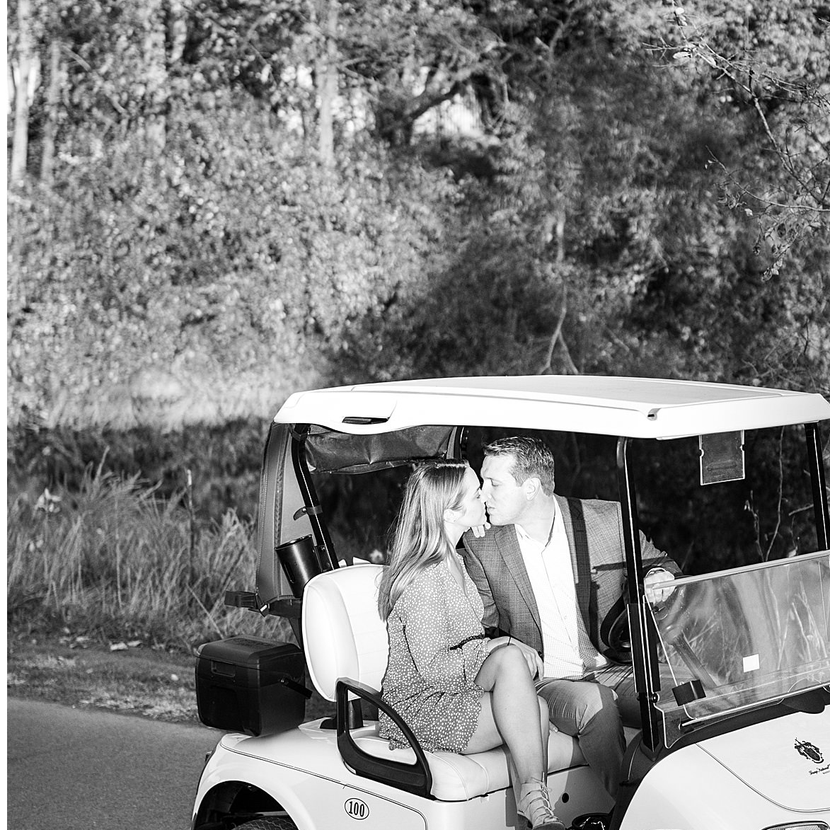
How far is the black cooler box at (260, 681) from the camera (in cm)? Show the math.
Opposite edges: (195, 693), (311, 693)
True span: about 32.3 cm
Span in pixels = 311 - 195 = 116 px
Focal length: about 1670 px
Distance = focal length * true span / span in pixels = 1670 * 32.3 / 116 = 465.0 cm
